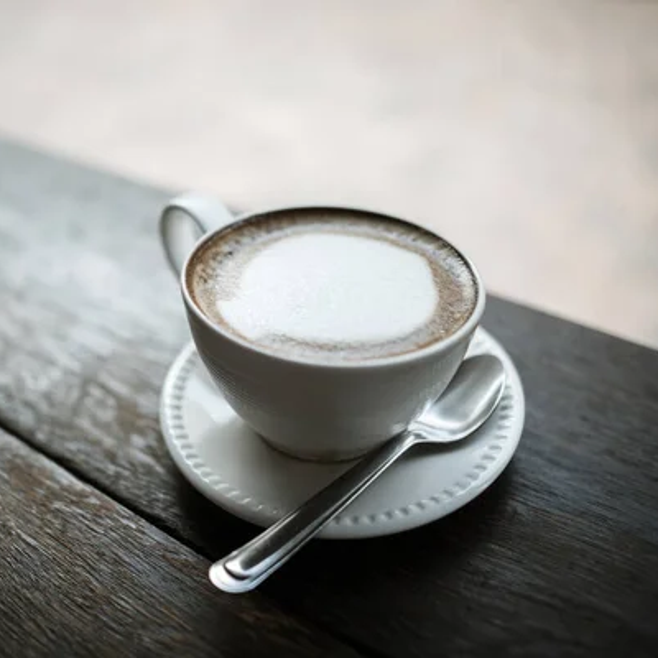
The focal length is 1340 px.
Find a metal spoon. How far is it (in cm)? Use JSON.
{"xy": [354, 481], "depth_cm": 50.3}
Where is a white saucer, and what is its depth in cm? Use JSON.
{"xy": [295, 481], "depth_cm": 52.1}
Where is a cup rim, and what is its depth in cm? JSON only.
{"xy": [324, 364], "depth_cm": 47.8}
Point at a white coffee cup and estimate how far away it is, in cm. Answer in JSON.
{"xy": [308, 385], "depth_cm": 48.5}
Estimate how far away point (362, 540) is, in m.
0.505
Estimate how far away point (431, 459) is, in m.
0.526
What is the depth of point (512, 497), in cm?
52.5
